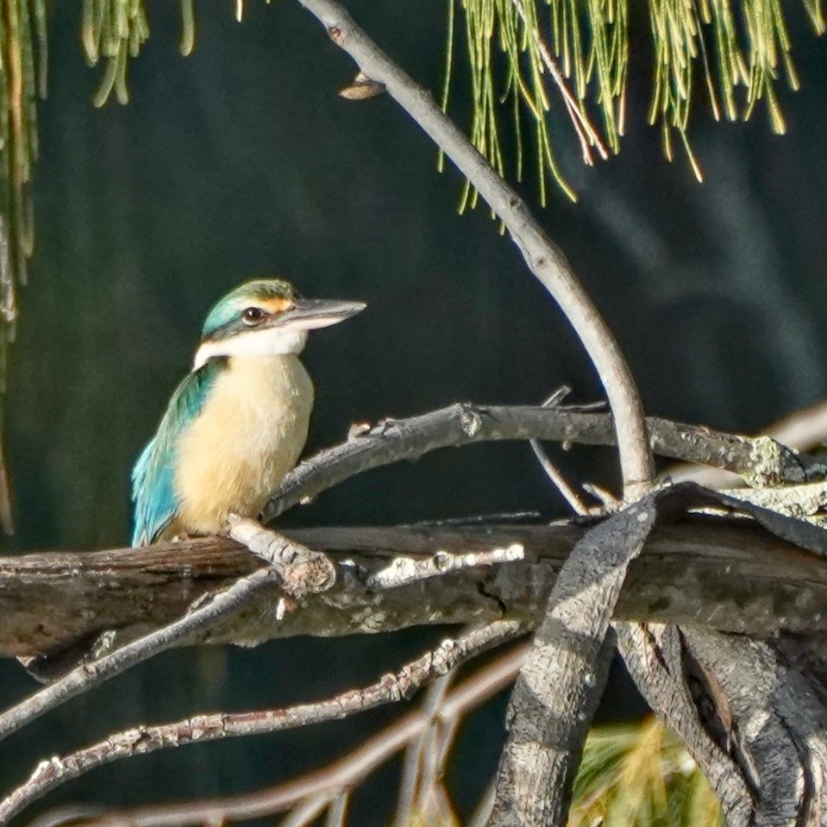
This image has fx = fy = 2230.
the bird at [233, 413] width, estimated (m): 0.08
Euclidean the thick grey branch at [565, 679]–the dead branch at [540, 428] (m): 0.27
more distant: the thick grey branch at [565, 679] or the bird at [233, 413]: bird
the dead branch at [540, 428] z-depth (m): 1.26
